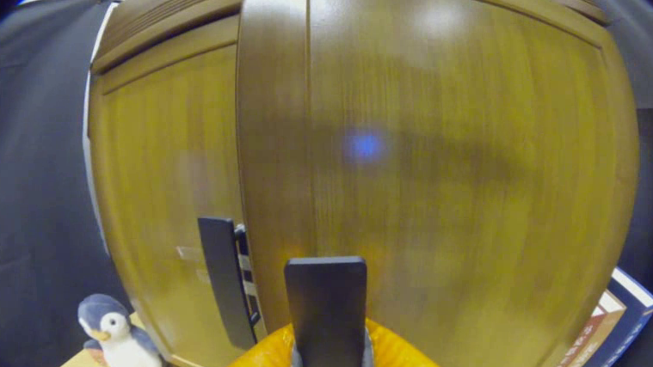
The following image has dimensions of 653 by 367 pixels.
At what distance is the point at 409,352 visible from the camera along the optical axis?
94 mm

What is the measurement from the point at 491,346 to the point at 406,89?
238mm

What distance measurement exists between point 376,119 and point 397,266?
105 mm

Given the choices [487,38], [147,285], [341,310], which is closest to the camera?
[341,310]

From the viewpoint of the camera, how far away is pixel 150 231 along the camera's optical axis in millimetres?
250

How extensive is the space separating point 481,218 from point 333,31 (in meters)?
0.164

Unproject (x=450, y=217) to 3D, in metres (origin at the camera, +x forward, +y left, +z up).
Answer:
(0.156, -0.077, -0.022)

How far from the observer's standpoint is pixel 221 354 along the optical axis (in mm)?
269

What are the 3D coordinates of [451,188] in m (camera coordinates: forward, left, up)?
(0.154, -0.075, -0.002)

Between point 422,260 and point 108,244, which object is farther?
point 108,244

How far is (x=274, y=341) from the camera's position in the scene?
4.28 inches

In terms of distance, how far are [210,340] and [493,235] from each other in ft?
1.098

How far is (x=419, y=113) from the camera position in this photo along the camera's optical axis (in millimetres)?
151

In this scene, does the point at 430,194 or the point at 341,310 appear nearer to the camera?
the point at 341,310

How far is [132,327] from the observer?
13.90 inches

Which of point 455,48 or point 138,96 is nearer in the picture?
point 455,48

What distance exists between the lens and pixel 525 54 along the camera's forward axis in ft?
0.419

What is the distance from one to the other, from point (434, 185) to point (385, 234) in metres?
0.046

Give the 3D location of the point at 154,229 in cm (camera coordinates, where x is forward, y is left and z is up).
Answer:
(24.7, 18.3, -4.8)

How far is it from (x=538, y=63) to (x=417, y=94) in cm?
9.6

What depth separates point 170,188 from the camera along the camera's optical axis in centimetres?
22.9

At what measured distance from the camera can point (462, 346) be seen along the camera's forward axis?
0.557ft

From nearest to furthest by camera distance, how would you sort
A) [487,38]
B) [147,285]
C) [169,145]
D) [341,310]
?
[341,310], [487,38], [169,145], [147,285]
